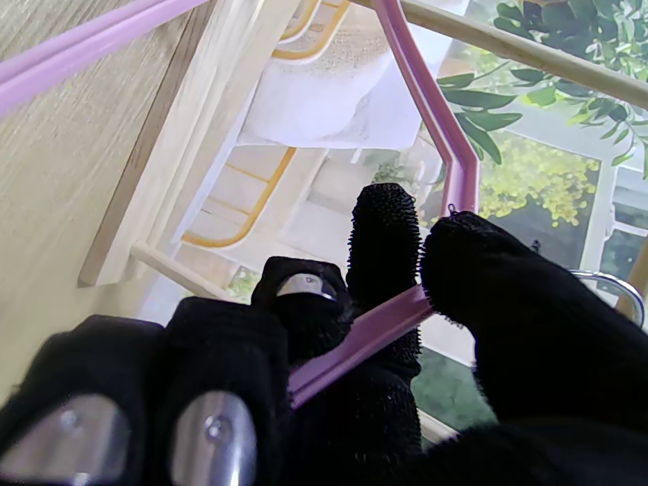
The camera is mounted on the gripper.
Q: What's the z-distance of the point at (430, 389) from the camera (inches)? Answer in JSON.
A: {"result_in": 17.6}
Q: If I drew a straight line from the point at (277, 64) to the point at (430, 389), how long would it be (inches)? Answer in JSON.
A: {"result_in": 17.7}
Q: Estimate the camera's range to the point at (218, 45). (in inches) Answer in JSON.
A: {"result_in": 11.7}
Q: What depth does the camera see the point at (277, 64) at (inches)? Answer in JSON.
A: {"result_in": 20.0}
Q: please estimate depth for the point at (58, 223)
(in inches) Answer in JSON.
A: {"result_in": 9.0}
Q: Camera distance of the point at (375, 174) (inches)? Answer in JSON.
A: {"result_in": 19.3}
